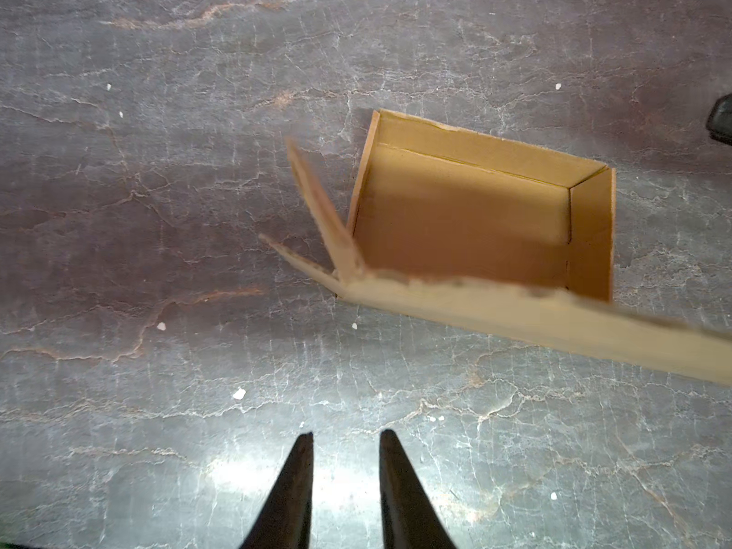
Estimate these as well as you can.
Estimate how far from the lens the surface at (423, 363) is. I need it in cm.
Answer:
25.6
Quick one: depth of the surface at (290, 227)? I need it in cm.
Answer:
26.3
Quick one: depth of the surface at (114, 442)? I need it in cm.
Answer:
21.7
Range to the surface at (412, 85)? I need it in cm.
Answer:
30.2
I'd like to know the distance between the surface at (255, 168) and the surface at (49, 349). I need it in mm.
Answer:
208
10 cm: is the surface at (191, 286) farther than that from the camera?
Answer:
Yes
